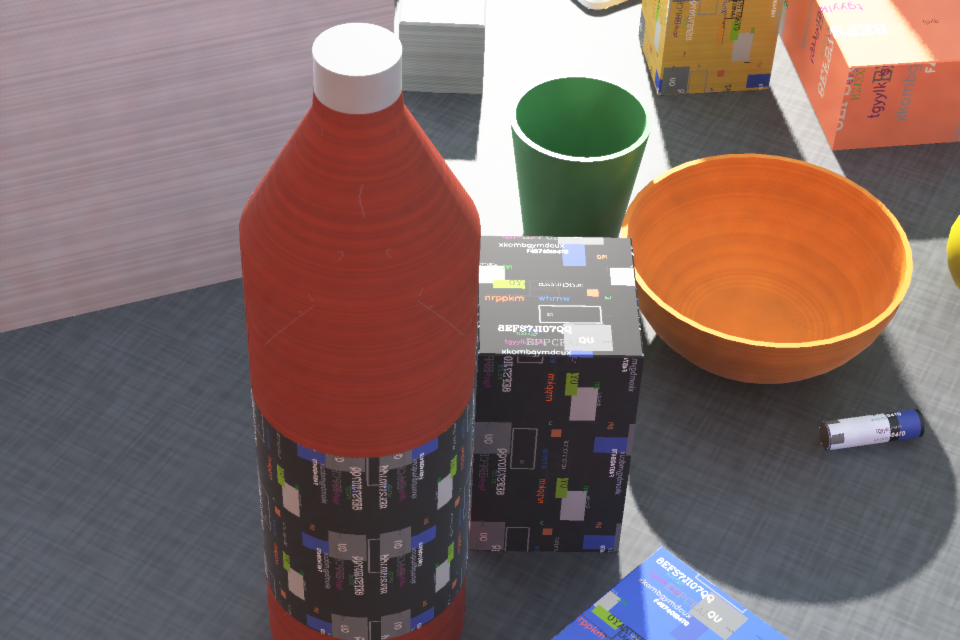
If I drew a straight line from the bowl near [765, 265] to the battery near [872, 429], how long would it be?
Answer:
12.8 cm.
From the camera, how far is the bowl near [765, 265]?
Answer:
99.5 cm.
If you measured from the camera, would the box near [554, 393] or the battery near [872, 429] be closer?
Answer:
The box.
